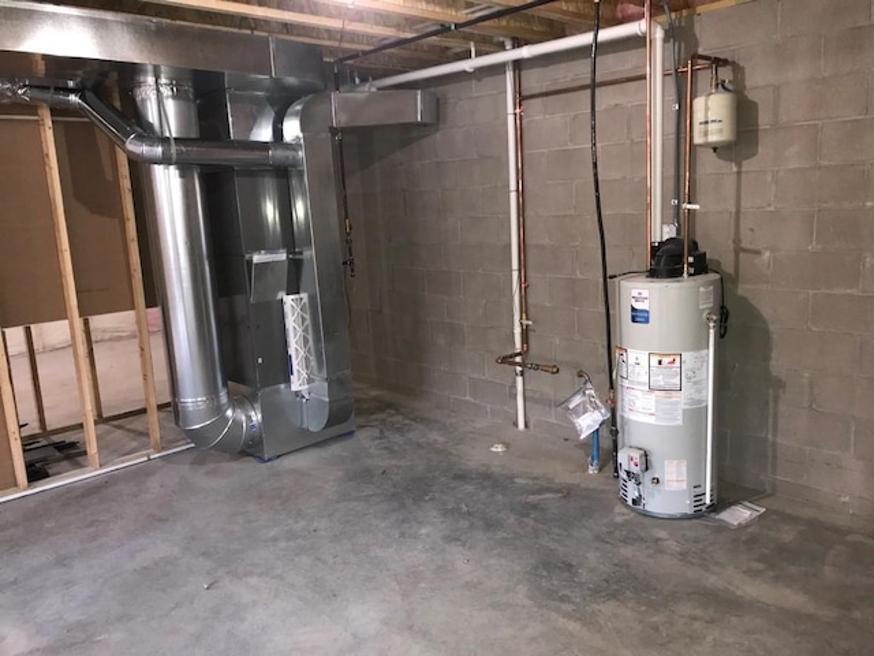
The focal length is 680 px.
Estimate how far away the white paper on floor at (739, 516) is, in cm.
289.5
